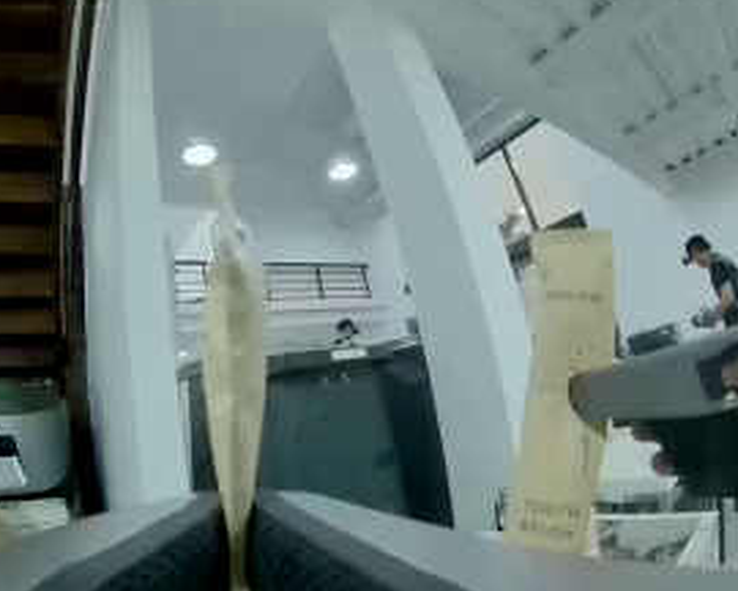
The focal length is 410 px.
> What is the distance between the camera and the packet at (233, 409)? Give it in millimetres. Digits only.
94
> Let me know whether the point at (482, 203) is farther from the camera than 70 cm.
yes
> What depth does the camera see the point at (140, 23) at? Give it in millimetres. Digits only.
996
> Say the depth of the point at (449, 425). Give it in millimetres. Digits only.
1206
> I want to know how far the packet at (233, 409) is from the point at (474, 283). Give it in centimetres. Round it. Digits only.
110
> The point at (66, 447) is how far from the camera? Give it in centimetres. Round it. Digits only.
121
